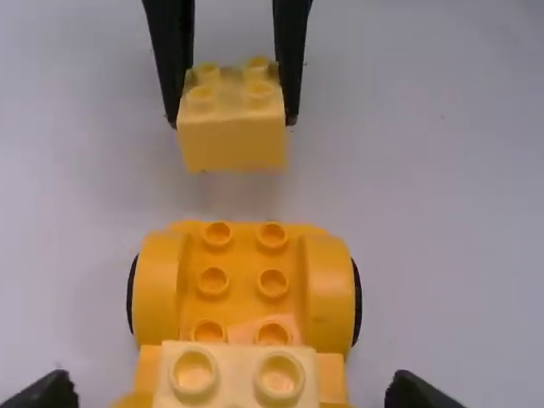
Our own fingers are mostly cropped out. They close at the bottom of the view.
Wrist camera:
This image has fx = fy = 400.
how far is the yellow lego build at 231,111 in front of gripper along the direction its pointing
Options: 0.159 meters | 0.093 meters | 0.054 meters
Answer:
0.054 meters
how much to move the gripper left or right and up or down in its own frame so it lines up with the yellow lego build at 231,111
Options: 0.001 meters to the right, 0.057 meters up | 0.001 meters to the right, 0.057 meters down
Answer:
0.001 meters to the right, 0.057 meters up
